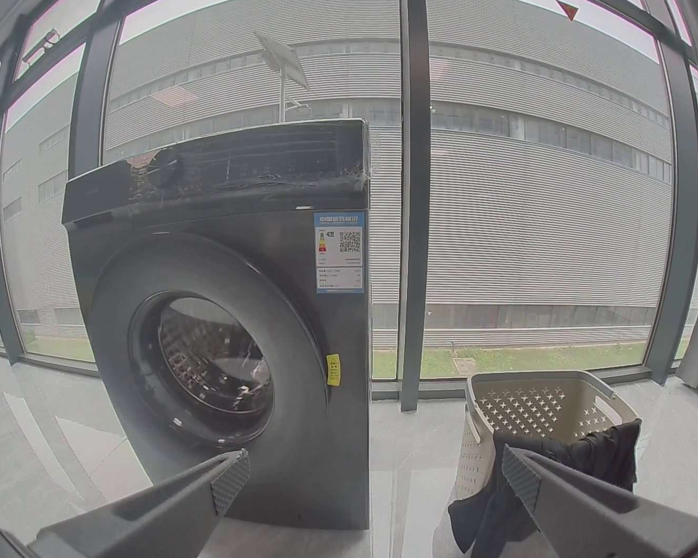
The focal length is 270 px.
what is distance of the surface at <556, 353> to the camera 104.1 cm.
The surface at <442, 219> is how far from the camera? 98.4 cm.
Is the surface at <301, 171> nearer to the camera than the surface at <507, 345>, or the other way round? The surface at <301, 171>.
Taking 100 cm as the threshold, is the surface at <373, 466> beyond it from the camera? No.
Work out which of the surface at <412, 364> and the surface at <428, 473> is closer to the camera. The surface at <428, 473>.
